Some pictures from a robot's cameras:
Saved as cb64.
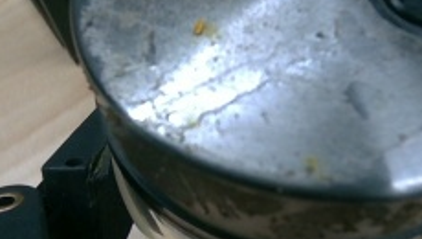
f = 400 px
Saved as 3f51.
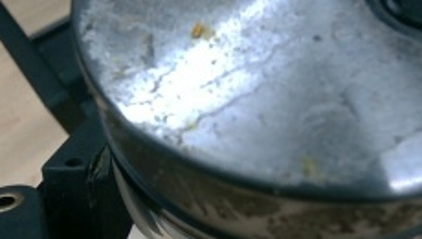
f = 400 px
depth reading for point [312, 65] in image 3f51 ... 52 mm
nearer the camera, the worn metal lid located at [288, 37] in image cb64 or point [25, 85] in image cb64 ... the worn metal lid located at [288, 37] in image cb64
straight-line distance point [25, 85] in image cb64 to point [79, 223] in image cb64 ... 169 mm
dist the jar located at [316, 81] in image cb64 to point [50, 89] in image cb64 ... 200 mm
